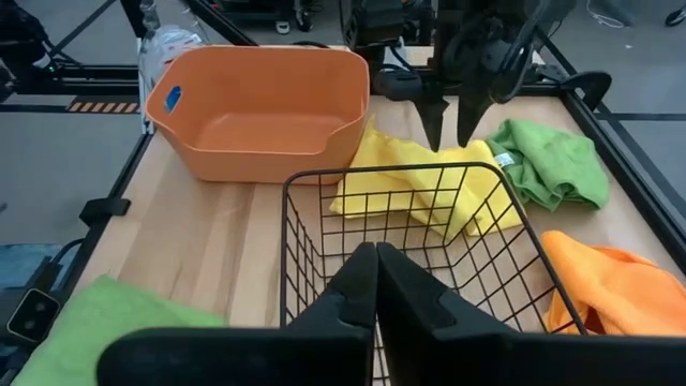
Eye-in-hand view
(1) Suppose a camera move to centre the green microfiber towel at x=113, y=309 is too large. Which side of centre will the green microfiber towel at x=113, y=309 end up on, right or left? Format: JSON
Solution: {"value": "right"}
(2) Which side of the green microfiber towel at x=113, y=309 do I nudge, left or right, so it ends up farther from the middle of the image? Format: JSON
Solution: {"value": "right"}
